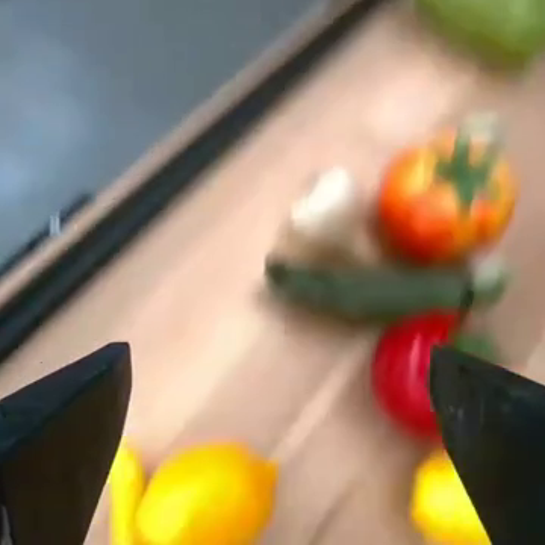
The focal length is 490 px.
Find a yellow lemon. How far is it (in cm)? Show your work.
Pixel: (208, 500)
Opposite edges: (144, 494), (273, 494)
Span in pixels = 273 − 144 = 129 px
Physical span ≈ 6.1 cm
Depth = focal length × physical span / span in pixels = 490 × 6.1 / 129 = 23.2 cm
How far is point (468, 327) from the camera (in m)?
0.32
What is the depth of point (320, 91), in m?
0.38
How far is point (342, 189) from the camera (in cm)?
30.1
